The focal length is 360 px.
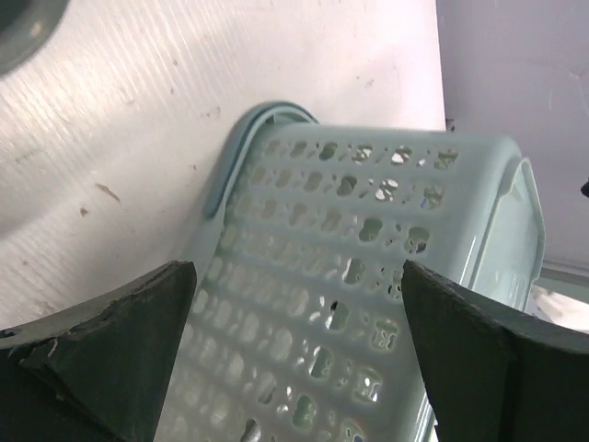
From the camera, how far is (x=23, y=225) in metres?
0.167

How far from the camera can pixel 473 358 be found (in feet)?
0.287

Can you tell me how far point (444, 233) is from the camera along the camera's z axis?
159 millimetres

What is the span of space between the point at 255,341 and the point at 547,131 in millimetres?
566

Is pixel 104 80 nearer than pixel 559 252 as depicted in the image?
Yes

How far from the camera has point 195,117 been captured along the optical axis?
228 mm

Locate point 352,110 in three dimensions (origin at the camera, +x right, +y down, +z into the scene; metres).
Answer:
(0.059, -0.116, 0.363)

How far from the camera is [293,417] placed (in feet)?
0.544

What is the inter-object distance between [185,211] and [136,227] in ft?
0.111

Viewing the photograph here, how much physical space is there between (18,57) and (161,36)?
0.240ft

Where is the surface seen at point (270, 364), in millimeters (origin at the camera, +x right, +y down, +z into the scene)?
(-13, 71, 184)

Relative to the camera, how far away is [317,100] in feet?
1.044

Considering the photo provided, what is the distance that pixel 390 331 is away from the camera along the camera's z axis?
0.516ft

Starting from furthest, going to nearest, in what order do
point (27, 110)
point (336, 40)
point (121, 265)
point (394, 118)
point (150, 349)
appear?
1. point (394, 118)
2. point (336, 40)
3. point (121, 265)
4. point (27, 110)
5. point (150, 349)

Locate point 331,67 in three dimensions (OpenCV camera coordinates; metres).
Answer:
(0.033, -0.142, 0.325)

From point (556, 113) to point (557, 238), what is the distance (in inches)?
9.82

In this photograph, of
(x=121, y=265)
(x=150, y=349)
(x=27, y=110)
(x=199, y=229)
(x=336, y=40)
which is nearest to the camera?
(x=150, y=349)

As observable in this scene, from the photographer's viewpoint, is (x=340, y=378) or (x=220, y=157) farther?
(x=220, y=157)

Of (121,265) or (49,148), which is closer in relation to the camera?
(49,148)

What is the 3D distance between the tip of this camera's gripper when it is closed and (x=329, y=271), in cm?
4.5

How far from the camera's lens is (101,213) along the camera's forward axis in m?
0.194

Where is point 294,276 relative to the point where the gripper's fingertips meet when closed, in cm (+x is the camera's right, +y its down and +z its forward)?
(-0.1, 1.1, 5.1)

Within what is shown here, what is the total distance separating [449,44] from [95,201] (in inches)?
21.26

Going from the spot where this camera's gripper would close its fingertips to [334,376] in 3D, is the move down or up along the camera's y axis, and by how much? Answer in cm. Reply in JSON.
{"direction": "down", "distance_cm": 5.1}

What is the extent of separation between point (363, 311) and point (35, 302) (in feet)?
0.526

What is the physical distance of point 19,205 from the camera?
0.165m

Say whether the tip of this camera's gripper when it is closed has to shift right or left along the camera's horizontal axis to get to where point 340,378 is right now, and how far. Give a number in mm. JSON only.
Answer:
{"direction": "right", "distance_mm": 20}
